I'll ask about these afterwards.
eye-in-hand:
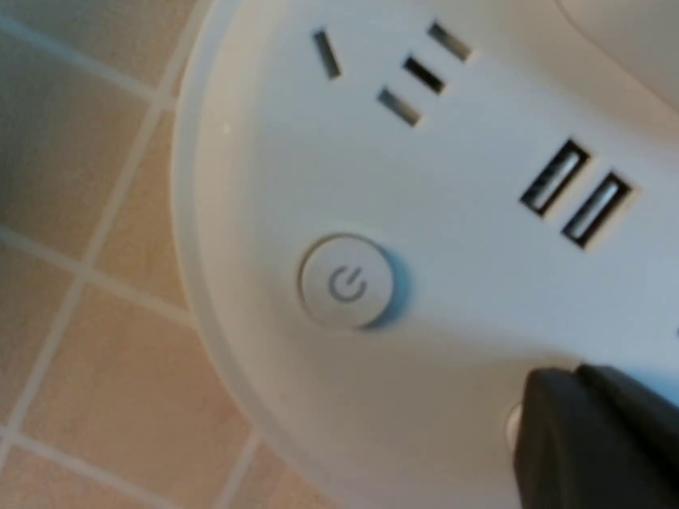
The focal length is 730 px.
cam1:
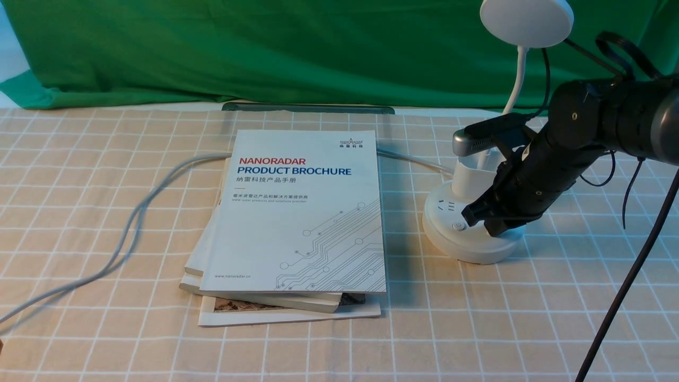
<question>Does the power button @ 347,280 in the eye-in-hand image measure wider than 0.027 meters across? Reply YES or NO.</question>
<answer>NO</answer>
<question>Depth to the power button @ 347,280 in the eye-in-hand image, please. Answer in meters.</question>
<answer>0.120</answer>
